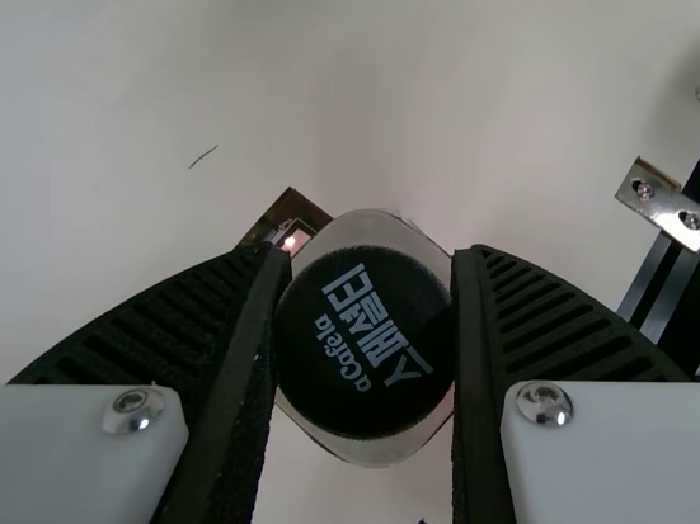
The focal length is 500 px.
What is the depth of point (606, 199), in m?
0.349
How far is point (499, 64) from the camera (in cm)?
36.8
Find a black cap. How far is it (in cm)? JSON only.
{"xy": [362, 326], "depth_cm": 10.3}
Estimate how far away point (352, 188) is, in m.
0.331
